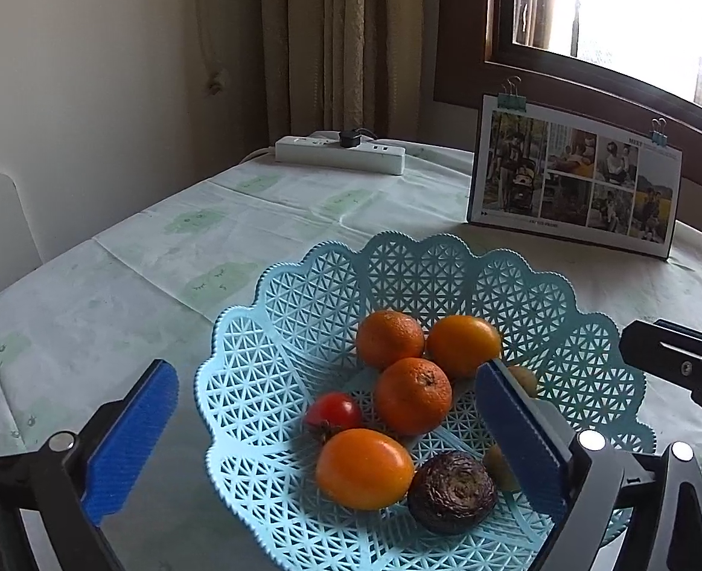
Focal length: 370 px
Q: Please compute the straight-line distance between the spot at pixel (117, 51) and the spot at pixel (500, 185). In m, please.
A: Approximately 0.666 meters
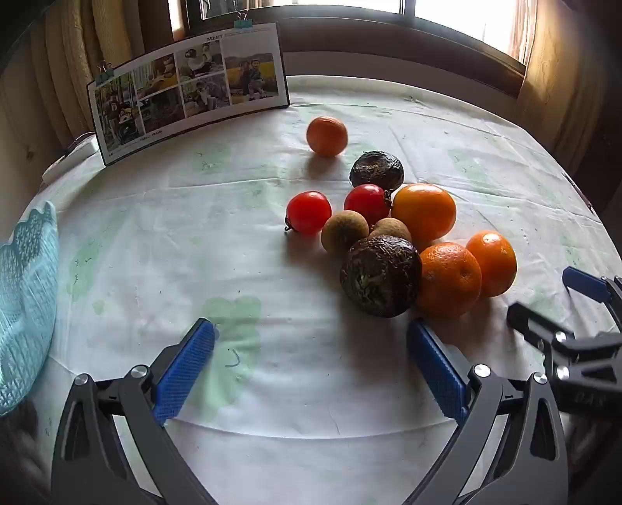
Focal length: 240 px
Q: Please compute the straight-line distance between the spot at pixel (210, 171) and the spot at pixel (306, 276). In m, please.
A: Approximately 0.145 meters
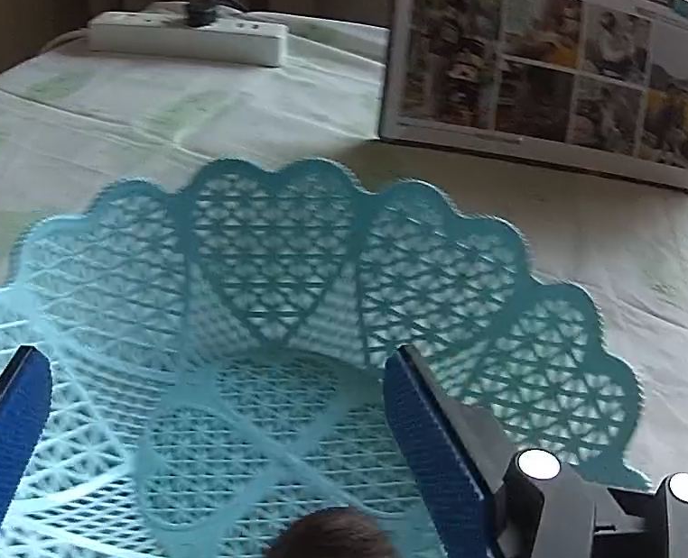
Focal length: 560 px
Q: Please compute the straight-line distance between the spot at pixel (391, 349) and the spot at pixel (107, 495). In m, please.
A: Approximately 0.122 meters
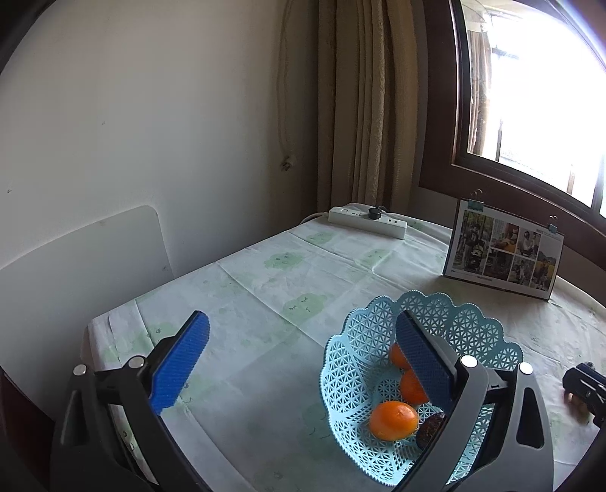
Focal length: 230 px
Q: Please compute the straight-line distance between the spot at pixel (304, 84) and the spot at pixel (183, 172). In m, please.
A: Approximately 0.535 meters
